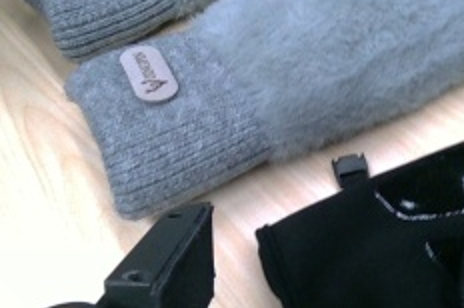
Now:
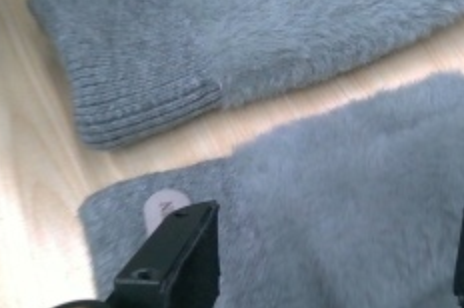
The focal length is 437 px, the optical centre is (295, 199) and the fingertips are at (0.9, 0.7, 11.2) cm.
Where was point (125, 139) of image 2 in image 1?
[97, 43]
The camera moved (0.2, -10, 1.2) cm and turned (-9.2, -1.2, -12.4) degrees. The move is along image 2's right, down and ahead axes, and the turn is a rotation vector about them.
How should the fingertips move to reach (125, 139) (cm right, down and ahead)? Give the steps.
Same point in image 1: (97, 43)
Lens distortion: small
With the camera's turn undone = (97, 43) rotated by (9.2, 1.2, 12.4) degrees = (141, -82)
Shift in y = -82 - 139 = -221 px
Pixels from centre = -82 - 199 = -281 px
Depth = (focal length * move down - pixels from centre * move ahead) / shift = (437 * (-10) - (-281) * 1.2) / (-221) = (-4370 - (-337.2)) / (-221) = -4032.8 / (-221) = 18.2 cm
Right of the camera = (x - centre x) * depth / focal length = (125 - 295) * 18.2 / 437 = -7.1 cm
Down from the camera = (y - centre y) * depth / focal length = (139 - 199) * 18.2 / 437 = -2.5 cm
From the fingertips = (right, down, depth) - fingertips = (-7.1, -2.5, 18.2) - (0.9, 0.7, 11.2) = (-8.0, -3.2, 7.0) cm
Is that point where the fingertips would close? no
